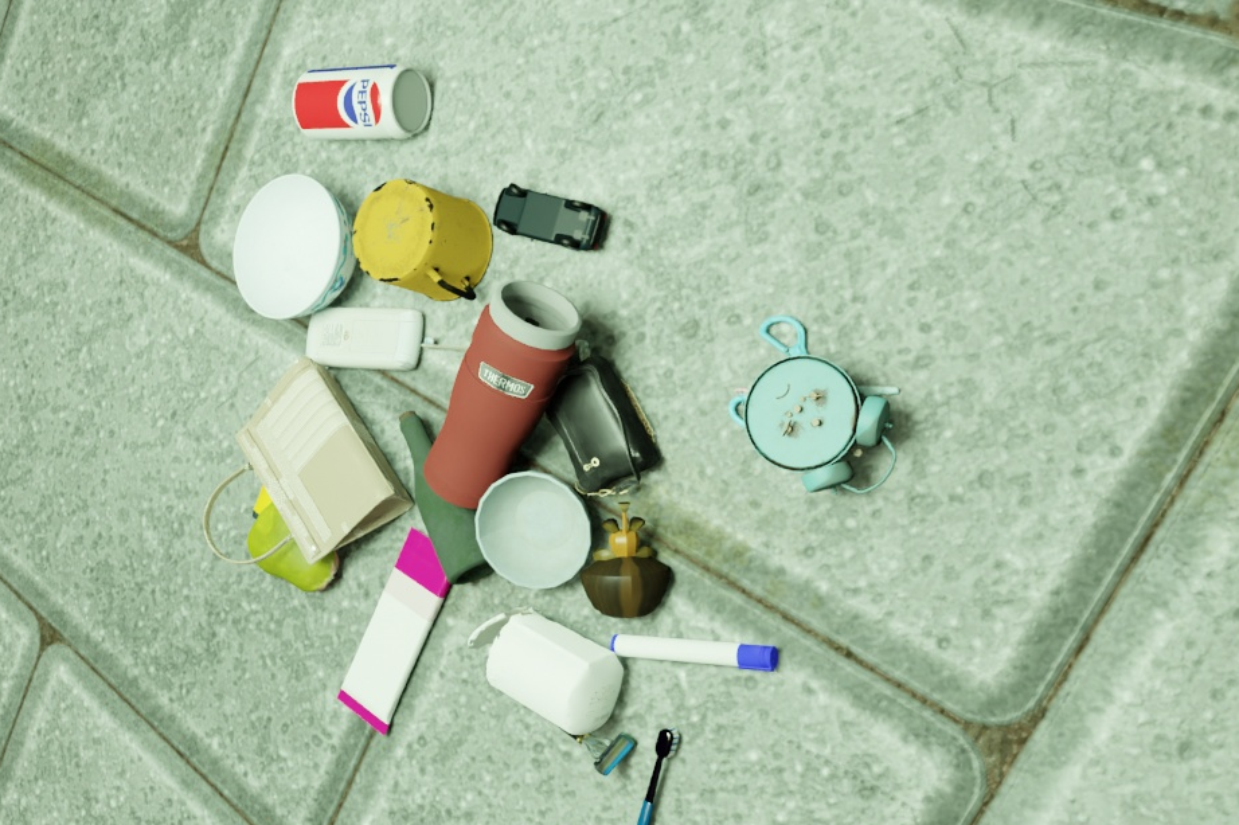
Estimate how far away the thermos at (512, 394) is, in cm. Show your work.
Edge pixels: (552, 289), (441, 499)
Real size across the view ~ 20.8 cm
Apparent size = sqrt((552 - 441)**2 + (499 - 289)**2) = 238 px
Focal length ~ 1230 px
Distance = focal length * real size / apparent size = 1230 * 20.8 / 238 = 107.5 cm
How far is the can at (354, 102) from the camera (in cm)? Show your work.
Edge pixels: (292, 102), (433, 102)
Real size across the view ~ 14.0 cm
Apparent size = 433 - 292 = 141 px
Distance = focal length * real size / apparent size = 1230 * 14.0 / 141 = 122.1 cm
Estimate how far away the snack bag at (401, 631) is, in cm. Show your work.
Edge pixels: (430, 540), (357, 714)
Real size across the view ~ 18.5 cm
Apparent size = sqrt((430 - 357)**2 + (714 - 540)**2) = 189 px
Distance = focal length * real size / apparent size = 1230 * 18.5 / 189 = 120.4 cm
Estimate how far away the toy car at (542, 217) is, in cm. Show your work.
Edge pixels: (496, 203), (605, 231)
Real size across the view ~ 10.2 cm
Apparent size = sqrt((605 - 496)**2 + (231 - 203)**2) = 113 px
Distance = focal length * real size / apparent size = 1230 * 10.2 / 113 = 111.0 cm
